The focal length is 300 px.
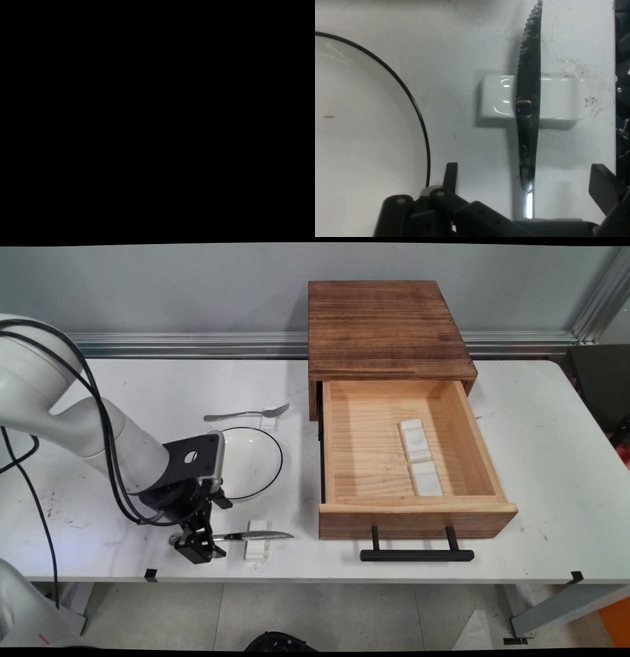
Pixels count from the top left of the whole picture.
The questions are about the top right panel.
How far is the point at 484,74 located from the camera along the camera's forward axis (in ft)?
0.72

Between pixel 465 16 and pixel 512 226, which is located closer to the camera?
pixel 512 226

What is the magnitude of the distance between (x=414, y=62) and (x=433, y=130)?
52 millimetres

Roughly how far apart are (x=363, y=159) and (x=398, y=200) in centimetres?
10.3

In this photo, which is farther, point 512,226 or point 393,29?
point 393,29

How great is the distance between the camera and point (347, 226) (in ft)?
0.68

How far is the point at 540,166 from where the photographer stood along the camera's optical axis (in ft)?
0.70

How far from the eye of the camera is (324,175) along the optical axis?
21.1 centimetres

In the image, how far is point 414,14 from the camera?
0.22 meters

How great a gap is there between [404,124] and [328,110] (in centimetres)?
5.5

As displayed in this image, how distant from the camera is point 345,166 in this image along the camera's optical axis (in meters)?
0.21

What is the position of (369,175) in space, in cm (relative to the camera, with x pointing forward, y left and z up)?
(21.1, 7.3, -4.0)

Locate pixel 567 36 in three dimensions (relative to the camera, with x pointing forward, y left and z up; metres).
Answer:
(0.220, -0.070, 0.060)

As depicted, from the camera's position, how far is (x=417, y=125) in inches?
8.40

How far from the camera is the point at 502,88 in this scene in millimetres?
200

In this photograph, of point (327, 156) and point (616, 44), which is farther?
point (616, 44)

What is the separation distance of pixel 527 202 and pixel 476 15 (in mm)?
140
